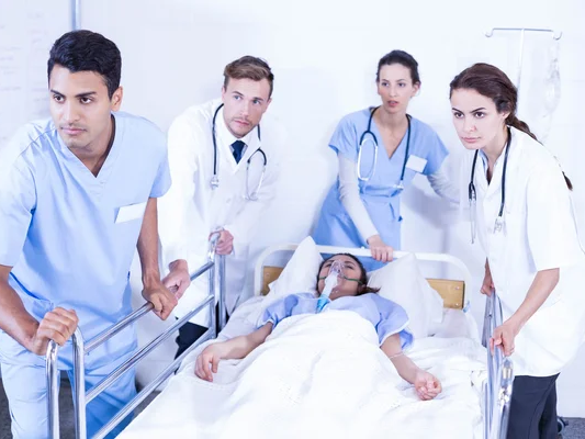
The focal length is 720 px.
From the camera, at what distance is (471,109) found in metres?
2.09

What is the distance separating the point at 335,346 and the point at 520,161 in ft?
2.42

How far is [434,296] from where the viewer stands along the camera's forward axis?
2640 mm

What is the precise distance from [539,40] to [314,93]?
91 centimetres

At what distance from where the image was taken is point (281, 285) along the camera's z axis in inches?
102

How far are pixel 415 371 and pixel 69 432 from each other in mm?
1515

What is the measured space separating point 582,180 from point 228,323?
1.54 m

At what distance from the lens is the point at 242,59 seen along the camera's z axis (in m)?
2.58

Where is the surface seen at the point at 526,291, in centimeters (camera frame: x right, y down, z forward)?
(70, 22, 217)

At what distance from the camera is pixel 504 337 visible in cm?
184

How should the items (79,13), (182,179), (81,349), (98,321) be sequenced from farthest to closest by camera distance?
1. (79,13)
2. (182,179)
3. (98,321)
4. (81,349)

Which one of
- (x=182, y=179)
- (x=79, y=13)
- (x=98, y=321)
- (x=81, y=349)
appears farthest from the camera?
(x=79, y=13)

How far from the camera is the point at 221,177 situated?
8.83ft

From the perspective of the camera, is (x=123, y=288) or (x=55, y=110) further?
(x=123, y=288)

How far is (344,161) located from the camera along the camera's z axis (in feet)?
9.26

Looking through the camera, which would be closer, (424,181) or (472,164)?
(472,164)

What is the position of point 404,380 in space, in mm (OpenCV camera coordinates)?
(326, 469, 2110)

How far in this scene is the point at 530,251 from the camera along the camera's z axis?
2.13 m

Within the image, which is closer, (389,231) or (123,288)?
(123,288)

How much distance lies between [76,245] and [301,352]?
0.64 meters

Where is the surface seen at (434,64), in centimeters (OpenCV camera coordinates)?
(57, -63, 291)

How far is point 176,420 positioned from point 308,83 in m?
1.67

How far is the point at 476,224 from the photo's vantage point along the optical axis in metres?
2.35
